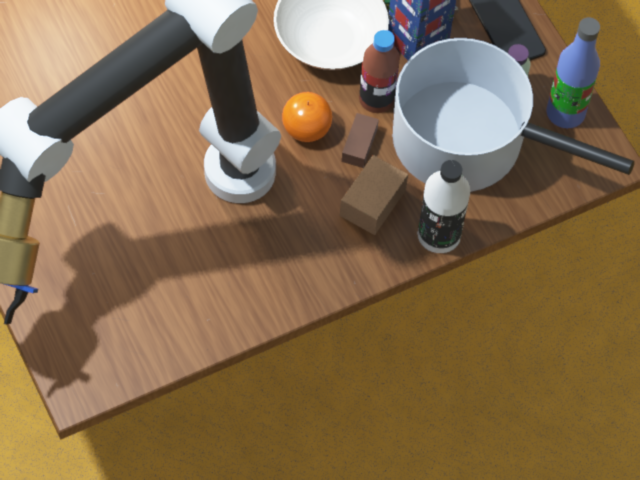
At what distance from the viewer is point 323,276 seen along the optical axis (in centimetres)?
295.6

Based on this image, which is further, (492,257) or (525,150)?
(492,257)

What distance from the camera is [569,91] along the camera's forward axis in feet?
9.846

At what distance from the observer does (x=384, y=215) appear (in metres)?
2.982

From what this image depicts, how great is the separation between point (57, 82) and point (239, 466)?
2.773 feet

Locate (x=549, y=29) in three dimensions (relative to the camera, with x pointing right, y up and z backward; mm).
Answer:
(357, 327, -3173)

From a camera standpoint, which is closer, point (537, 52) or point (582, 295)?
point (537, 52)

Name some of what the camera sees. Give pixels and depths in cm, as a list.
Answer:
- bottle (575,77): 296.7 cm
- pot (472,114): 309.0 cm

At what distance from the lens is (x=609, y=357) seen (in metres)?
3.713

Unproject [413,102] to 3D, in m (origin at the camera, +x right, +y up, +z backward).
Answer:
(0.142, 0.209, -3.096)

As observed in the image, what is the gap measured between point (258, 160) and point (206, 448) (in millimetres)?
834

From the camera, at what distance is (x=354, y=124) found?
9.996ft

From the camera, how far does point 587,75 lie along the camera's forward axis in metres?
2.965

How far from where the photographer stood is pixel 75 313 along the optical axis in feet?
9.558

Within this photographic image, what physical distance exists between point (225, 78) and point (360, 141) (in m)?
0.386

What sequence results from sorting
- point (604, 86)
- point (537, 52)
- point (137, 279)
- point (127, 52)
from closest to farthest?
1. point (127, 52)
2. point (137, 279)
3. point (537, 52)
4. point (604, 86)

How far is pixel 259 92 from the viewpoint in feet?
10.167

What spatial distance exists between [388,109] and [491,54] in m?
0.180
